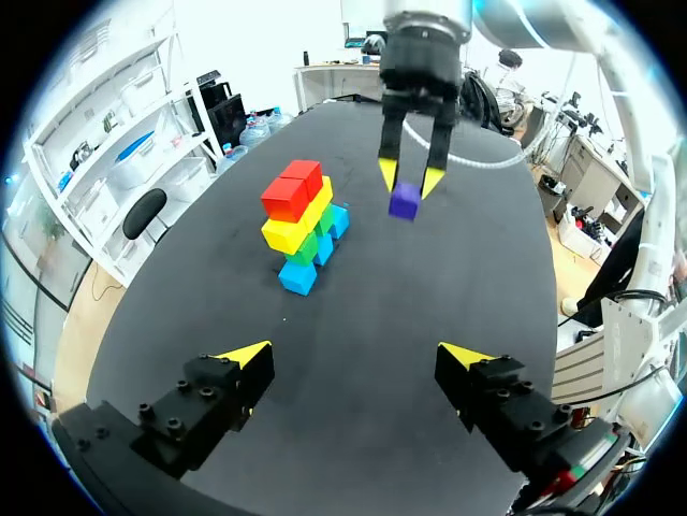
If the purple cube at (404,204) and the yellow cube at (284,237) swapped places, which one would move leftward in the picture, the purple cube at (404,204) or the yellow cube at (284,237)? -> the purple cube
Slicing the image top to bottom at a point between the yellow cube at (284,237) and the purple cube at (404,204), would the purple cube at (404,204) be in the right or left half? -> right
